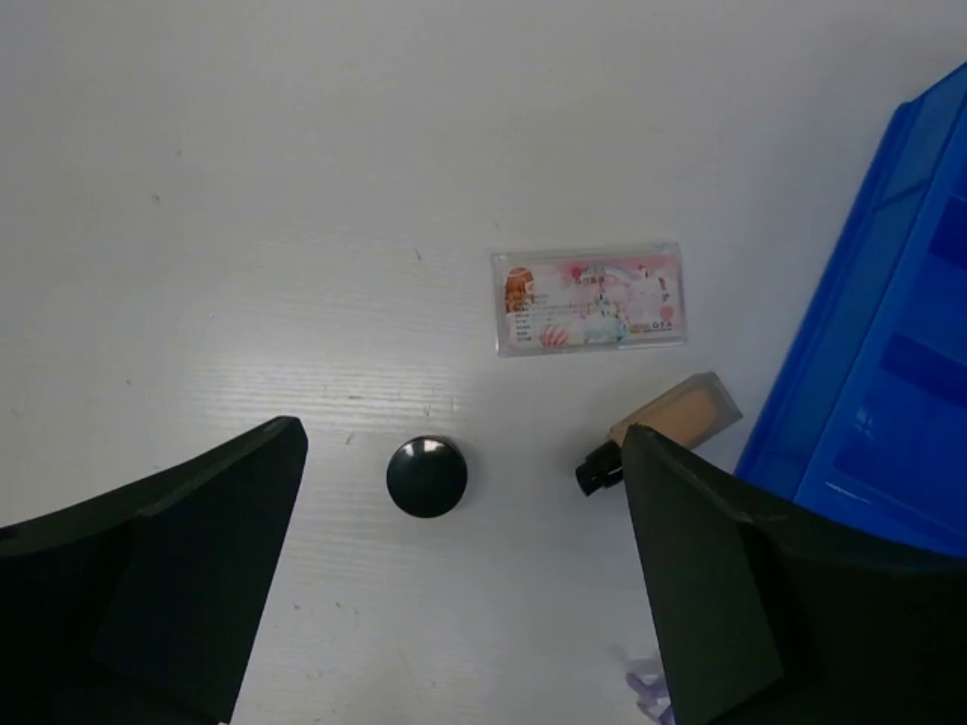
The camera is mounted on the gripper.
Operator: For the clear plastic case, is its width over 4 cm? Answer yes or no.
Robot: Yes.
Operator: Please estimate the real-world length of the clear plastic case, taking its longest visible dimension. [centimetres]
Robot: 11.7 cm.
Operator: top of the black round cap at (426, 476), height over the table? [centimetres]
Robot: 3.2 cm.
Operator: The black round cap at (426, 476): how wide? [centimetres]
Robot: 4.5 cm.
